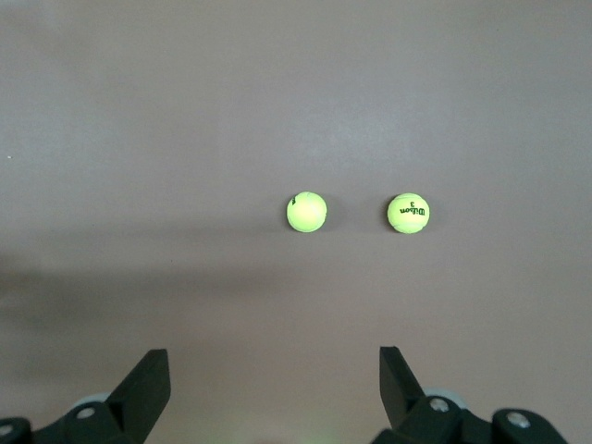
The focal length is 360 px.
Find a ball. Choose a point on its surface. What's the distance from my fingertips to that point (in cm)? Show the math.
Where the fingertips would meet: pixel (274, 353), depth ≈ 16.4 cm
Ball: pixel (307, 207), depth ≈ 57.6 cm
Forward = object depth - fingertip depth = 57.6 - 16.4 = 41.2 cm
Right of the fingertips ≈ 2.6 cm
Down from the fingertips ≈ -8.5 cm
Distance = sqrt(forward^2 + right^2 + down^2) = sqrt(41.2^2 + 2.6^2 + (-8.5)^2) = 42.1 cm
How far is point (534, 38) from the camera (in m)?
0.594
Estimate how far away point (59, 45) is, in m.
0.602
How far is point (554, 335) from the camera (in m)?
0.669
